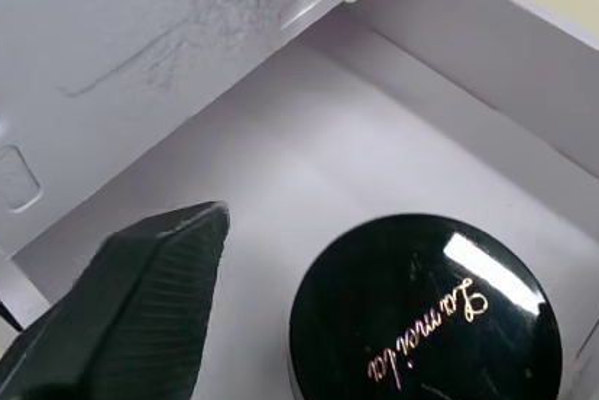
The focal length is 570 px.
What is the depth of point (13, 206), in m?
0.08
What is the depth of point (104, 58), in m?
0.09
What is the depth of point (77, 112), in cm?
8.6
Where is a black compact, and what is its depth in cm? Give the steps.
Position in the image: (418, 344)
Opposite edges: (293, 366), (559, 337)
Apparent span = √((559 - 293)² + (366 - 337)²) = 268 px
Actual span ≈ 4.1 cm
Depth = focal length · actual span / apparent span = 570 · 4.1 / 268 = 8.7 cm
